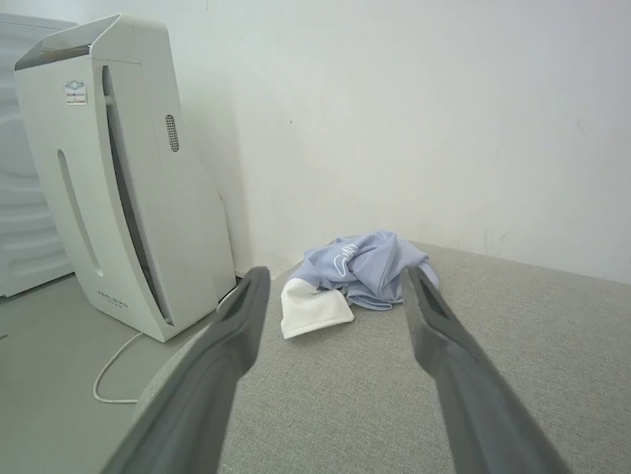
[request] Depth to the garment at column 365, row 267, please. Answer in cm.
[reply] roughly 37.7 centimeters
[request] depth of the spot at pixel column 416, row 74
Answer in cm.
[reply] roughly 65.7 centimeters
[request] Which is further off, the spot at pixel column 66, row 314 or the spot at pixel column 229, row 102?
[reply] the spot at pixel column 66, row 314
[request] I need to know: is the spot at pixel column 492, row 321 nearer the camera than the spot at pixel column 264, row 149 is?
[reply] yes
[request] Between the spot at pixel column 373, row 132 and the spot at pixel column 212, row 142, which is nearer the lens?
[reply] the spot at pixel column 373, row 132
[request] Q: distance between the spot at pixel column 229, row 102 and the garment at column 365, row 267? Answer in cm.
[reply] roughly 79.8 centimeters
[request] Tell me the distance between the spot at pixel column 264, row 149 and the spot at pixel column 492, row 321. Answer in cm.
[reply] roughly 78.5 centimeters
